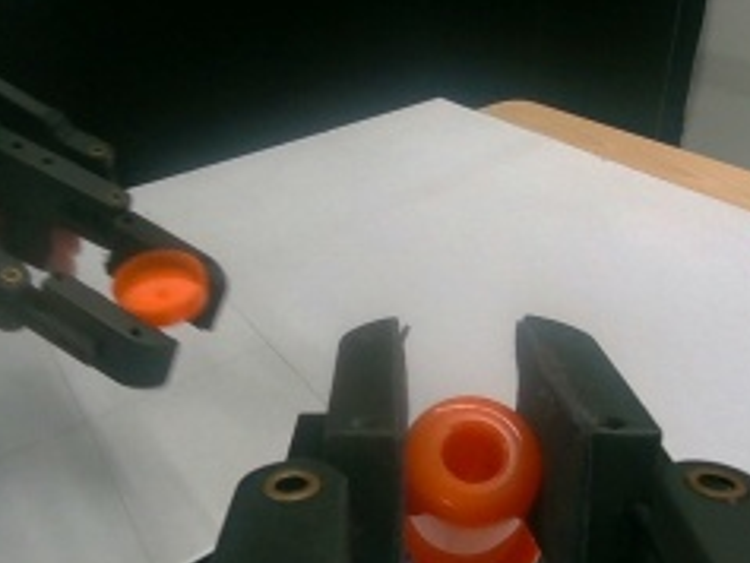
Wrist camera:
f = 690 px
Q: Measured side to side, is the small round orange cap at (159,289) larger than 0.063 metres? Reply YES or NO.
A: NO.
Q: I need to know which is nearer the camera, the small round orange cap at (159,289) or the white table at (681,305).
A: The small round orange cap, it seems.
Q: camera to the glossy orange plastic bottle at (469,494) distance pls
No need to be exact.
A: Roughly 9 centimetres from the viewpoint.
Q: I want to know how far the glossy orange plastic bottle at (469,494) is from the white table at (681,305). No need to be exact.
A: My estimate is 30 centimetres.
